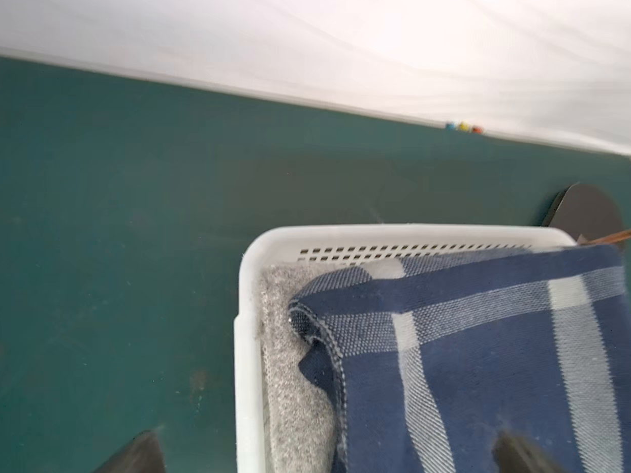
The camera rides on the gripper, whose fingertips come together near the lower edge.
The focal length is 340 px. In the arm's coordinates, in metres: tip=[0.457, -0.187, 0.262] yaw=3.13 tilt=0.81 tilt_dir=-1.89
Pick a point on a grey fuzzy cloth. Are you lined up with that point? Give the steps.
Grey fuzzy cloth: pixel (301, 410)
Going straight down, the gripper lands at: (269, 411)
Error right in the image ≈ 0.018 m
Error up in the image ≈ 0.001 m
Image right, in the arm's axes = (cos(yaw), sin(yaw)) = (cos(3.13), sin(3.13)) = (-1.000, 0.012)
Image up, in the arm's axes = (-sin(yaw), cos(yaw)) = (-0.012, -1.000)
Move = error right * image right + error up * image up = 0.018 * (-1.000, 0.012) + 0.001 * (-0.012, -1.000) = (-0.018, -0.001) m
Target = tip + move = (0.457, -0.187) + (-0.018, -0.001) = (0.439, -0.188) m
Distance to move = sqrt((-0.018)^2 + (-0.001)^2) = 0.018 m
Lined up (within 0.02 m)? 0.018 < 0.02, so yes
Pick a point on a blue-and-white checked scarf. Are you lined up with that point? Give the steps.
Blue-and-white checked scarf: pixel (466, 346)
Going straight down, the gripper lands at: (269, 411)
Error right in the image ≈ 0.125 m
Error up in the image ≈ 0.036 m
Image right, in the arm's axes = (cos(yaw), sin(yaw)) = (cos(3.13), sin(3.13)) = (-1.000, 0.012)
Image up, in the arm's axes = (-sin(yaw), cos(yaw)) = (-0.012, -1.000)
Move = error right * image right + error up * image up = 0.125 * (-1.000, 0.012) + 0.036 * (-0.012, -1.000) = (-0.125, -0.034) m
Target = tip + move = (0.457, -0.187) + (-0.125, -0.034) = (0.332, -0.221) m
Distance to move = sqrt((-0.125)^2 + (-0.034)^2) = 0.130 m
Lined up (within 0.02 m)? 0.130 >= 0.02, so no
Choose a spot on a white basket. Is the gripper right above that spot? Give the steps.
White basket: pixel (348, 245)
Going straight down, the gripper lands at: (269, 411)
Error right in the image ≈ 0.063 m
Error up in the image ≈ 0.118 m
Image right, in the arm's axes = (cos(yaw), sin(yaw)) = (cos(3.13), sin(3.13)) = (-1.000, 0.012)
Image up, in the arm's axes = (-sin(yaw), cos(yaw)) = (-0.012, -1.000)
Move = error right * image right + error up * image up = 0.063 * (-1.000, 0.012) + 0.118 * (-0.012, -1.000) = (-0.064, -0.117) m
Target = tip + move = (0.457, -0.187) + (-0.064, -0.117) = (0.393, -0.304) m
Distance to move = sqrt((-0.064)^2 + (-0.117)^2) = 0.133 m
Lined up (within 0.02 m)? 0.133 >= 0.02, so no
